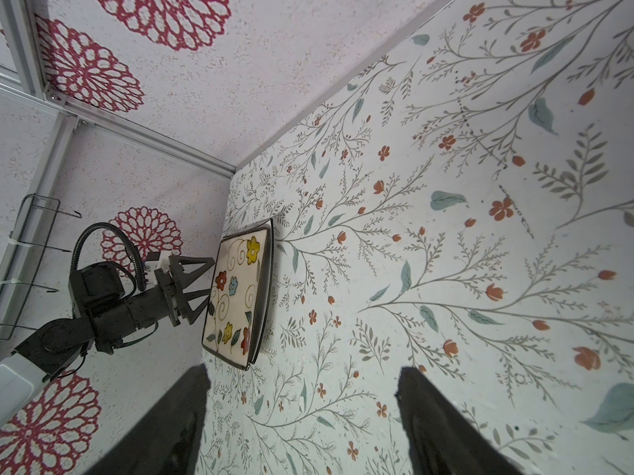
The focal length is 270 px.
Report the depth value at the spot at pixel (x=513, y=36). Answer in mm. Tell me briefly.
The spot at pixel (x=513, y=36) sits 234 mm from the camera.
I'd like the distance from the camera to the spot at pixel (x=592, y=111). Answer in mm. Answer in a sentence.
The distance from the camera to the spot at pixel (x=592, y=111) is 186 mm.
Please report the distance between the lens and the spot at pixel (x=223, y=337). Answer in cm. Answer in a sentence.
The z-distance from the camera to the spot at pixel (x=223, y=337) is 48.3 cm.
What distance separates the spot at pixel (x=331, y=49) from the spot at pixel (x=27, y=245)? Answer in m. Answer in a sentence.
The estimated distance from the spot at pixel (x=27, y=245) to the spot at pixel (x=331, y=49) is 0.634 m.
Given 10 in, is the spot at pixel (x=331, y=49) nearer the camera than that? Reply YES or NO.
NO.
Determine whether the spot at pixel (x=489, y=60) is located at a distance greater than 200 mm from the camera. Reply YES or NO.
YES.
